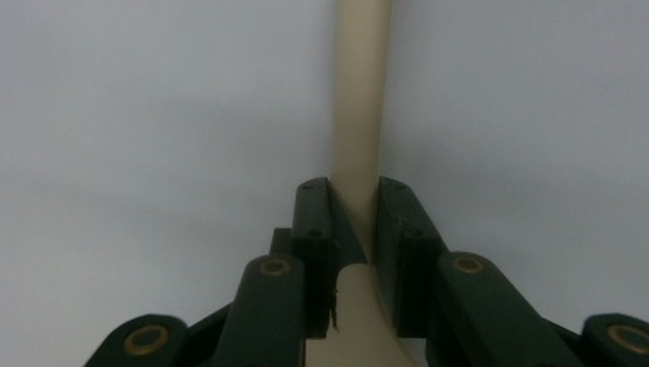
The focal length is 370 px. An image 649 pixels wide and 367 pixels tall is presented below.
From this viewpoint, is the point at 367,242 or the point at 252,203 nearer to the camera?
the point at 367,242

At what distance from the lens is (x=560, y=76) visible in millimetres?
106

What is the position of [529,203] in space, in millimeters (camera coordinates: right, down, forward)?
(63, 6, 113)

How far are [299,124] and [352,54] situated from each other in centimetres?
4.1

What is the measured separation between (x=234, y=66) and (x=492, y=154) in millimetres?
86

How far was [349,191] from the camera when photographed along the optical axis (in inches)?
3.67

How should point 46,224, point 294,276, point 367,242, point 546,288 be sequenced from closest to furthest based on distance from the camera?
point 294,276 < point 367,242 < point 546,288 < point 46,224

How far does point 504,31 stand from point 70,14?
0.465 feet

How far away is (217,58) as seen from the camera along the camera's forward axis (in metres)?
0.120

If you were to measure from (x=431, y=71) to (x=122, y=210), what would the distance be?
0.391 feet

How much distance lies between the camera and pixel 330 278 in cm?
7.7

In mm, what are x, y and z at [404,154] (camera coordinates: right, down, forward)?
(25, -9, 116)

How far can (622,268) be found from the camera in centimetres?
11.3

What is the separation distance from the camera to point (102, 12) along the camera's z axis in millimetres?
123

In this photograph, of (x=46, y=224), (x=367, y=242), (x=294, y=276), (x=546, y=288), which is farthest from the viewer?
(x=46, y=224)

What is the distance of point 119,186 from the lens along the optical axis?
13.4 centimetres

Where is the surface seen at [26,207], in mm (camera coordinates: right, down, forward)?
(-118, 9, 142)

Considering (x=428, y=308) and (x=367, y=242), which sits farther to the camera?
(x=367, y=242)

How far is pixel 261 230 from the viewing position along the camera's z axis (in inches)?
5.12

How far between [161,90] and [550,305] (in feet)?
0.481

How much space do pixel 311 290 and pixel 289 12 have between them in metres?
0.085

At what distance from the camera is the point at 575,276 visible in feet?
0.378

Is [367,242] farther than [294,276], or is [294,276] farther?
[367,242]
